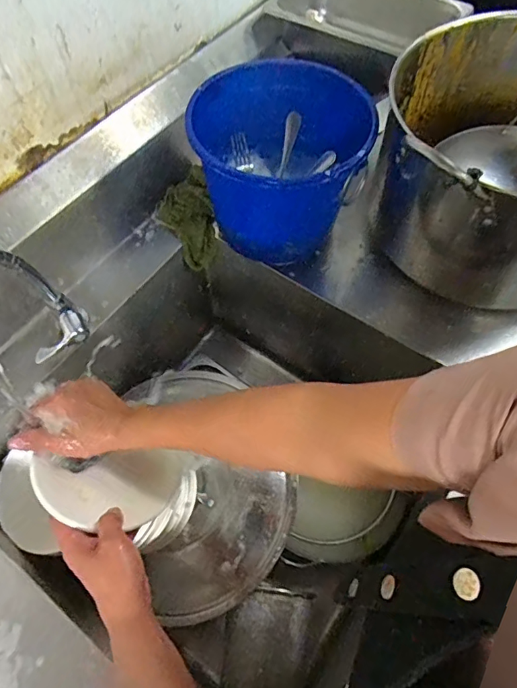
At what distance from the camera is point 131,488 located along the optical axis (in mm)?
486

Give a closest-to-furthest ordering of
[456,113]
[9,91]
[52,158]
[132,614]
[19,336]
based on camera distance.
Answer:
[132,614], [9,91], [52,158], [19,336], [456,113]

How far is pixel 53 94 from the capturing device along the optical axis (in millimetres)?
529

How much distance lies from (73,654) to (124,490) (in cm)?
14.7

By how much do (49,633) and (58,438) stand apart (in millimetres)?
181

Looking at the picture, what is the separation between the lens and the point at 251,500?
0.616 meters

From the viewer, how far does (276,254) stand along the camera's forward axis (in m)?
0.644

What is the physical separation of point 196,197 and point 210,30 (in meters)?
0.240

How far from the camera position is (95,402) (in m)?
0.489

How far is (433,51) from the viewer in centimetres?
59.3

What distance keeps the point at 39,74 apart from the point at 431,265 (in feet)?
1.825

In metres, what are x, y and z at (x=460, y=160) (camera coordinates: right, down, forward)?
(0.299, -0.272, 0.708)

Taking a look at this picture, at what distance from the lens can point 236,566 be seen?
59.6cm

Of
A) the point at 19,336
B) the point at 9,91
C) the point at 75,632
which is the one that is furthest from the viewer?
the point at 19,336

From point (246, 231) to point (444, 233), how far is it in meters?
0.280

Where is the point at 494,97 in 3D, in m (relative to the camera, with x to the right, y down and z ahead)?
(0.324, -0.338, 0.658)

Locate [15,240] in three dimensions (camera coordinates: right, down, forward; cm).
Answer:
(-27.5, -11.6, 53.3)

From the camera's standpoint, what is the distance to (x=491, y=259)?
2.220 ft

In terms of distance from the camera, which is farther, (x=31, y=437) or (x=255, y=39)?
(x=255, y=39)

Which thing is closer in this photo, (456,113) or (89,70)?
(89,70)

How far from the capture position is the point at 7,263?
0.450 metres

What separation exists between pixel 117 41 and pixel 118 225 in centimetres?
22.0
